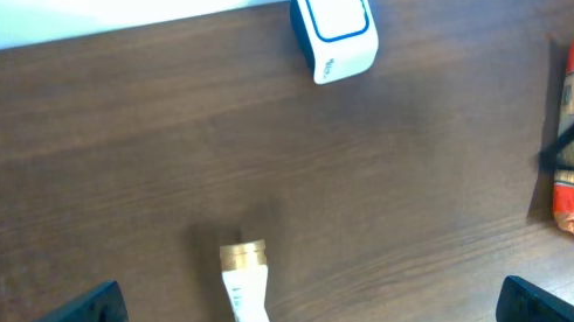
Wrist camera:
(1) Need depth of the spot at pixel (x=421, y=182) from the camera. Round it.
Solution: 0.49m
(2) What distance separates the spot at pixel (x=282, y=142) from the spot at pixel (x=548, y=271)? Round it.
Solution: 0.39m
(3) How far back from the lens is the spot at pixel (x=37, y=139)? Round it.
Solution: 0.47m
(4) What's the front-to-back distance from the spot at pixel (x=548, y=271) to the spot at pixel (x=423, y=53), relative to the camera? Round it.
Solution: 0.08m
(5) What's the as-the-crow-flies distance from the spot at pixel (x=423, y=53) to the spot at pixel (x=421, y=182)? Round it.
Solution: 0.20m
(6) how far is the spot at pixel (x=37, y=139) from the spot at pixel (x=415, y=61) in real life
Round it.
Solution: 0.50m
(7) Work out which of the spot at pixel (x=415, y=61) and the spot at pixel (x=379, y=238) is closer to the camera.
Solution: the spot at pixel (x=379, y=238)
